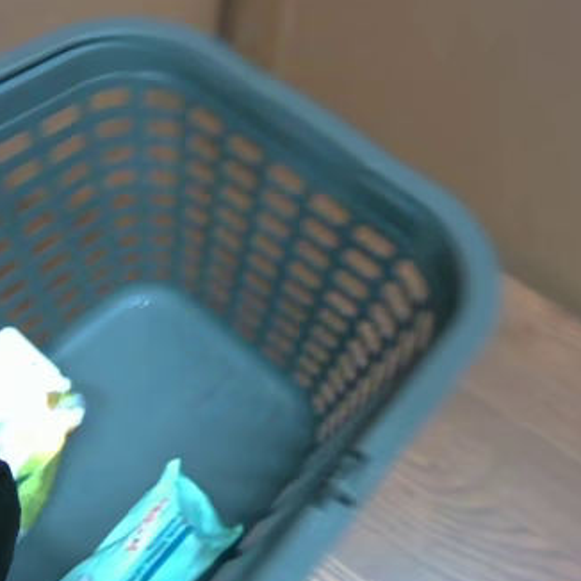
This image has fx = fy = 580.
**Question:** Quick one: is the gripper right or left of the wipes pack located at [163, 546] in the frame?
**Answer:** right

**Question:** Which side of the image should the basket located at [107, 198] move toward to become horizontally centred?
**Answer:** right

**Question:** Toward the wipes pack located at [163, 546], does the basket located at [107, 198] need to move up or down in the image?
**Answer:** down

